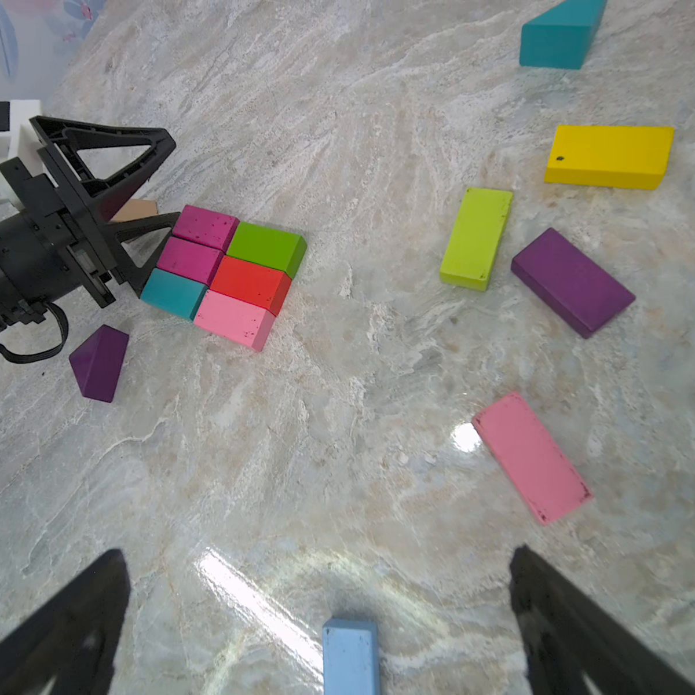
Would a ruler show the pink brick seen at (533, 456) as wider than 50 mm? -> No.
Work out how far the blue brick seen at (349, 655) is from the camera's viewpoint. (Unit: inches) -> The range from the camera to the blue brick seen at (349, 655) is 8.2 in.
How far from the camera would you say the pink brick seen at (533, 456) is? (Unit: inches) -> In this image, the depth of the pink brick seen at (533, 456) is roughly 8.1 in.
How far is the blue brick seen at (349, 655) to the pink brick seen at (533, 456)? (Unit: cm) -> Taking depth into account, the blue brick seen at (349, 655) and the pink brick seen at (533, 456) are 13.9 cm apart.
